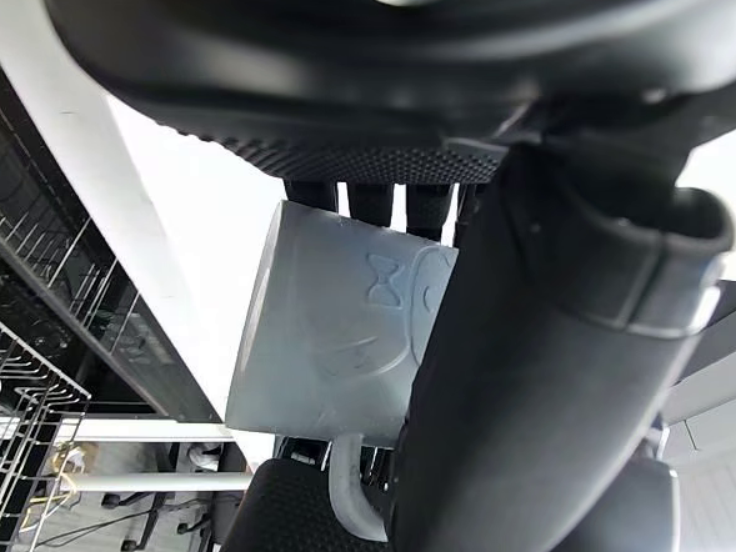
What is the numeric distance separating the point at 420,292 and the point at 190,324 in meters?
0.320

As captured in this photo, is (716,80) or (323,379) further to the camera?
(323,379)

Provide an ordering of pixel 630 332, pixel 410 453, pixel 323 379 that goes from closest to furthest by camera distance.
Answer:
1. pixel 630 332
2. pixel 410 453
3. pixel 323 379

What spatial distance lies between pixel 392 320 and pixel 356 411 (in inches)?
1.02

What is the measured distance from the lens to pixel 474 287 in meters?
0.047

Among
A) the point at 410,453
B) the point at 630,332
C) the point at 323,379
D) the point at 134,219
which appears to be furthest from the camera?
the point at 134,219

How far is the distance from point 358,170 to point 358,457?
71mm

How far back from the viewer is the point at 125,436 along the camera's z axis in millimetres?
732

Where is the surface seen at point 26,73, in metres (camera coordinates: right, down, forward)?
(-0.154, -0.092, 0.181)

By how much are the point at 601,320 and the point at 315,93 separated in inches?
1.65

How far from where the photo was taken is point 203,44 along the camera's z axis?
4.4 cm

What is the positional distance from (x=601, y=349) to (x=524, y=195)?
0.75 inches

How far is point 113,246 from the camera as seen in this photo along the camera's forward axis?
0.269 m

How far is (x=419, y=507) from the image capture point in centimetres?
5.6

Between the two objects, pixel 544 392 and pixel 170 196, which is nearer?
pixel 544 392

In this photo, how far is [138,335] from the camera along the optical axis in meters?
0.442

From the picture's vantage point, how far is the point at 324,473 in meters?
0.121

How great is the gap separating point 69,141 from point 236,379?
193mm

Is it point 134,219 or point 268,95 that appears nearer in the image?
point 268,95

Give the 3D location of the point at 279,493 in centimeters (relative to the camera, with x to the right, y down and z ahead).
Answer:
(-2.7, 6.6, 11.1)

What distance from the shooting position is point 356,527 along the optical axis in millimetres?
91

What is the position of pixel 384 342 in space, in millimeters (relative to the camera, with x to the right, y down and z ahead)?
(5, 18, 100)

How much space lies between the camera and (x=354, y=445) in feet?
0.312
